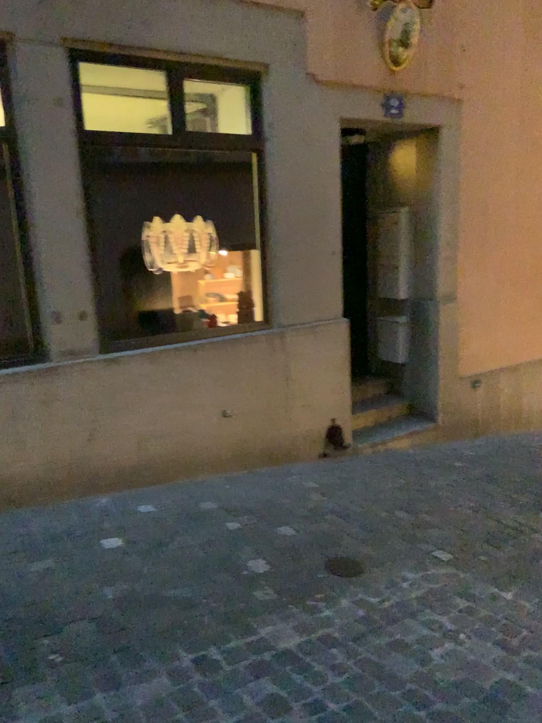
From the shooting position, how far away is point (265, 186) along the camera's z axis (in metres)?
3.91

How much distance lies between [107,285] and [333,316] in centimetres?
166

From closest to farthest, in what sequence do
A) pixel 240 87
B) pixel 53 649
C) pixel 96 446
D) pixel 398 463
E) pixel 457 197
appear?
1. pixel 53 649
2. pixel 96 446
3. pixel 240 87
4. pixel 398 463
5. pixel 457 197

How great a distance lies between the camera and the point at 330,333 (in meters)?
4.34

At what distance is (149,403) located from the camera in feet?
11.9

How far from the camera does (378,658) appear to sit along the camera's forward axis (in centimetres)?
220

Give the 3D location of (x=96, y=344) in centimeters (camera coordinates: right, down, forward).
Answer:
(-100, -5, 342)

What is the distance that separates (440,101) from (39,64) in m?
2.93

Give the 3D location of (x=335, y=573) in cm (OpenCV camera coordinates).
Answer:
(31, 103, 281)

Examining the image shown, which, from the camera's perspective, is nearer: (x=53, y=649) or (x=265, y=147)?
(x=53, y=649)

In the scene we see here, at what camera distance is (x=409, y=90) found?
445 cm

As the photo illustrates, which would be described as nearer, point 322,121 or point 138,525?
point 138,525

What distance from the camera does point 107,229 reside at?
3.38m

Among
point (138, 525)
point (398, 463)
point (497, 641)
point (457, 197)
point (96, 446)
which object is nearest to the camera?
point (497, 641)

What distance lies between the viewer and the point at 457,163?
4.79 metres

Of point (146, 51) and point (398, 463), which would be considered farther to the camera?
point (398, 463)

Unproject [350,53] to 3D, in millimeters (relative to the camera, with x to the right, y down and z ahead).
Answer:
(547, -2042, 4066)

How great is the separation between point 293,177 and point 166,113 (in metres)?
0.94

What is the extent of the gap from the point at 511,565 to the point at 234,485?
5.50 ft

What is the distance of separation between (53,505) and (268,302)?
6.02 ft

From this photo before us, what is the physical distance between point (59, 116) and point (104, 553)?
2.22m

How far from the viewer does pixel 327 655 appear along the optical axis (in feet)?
7.24

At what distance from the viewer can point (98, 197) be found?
3.32 metres
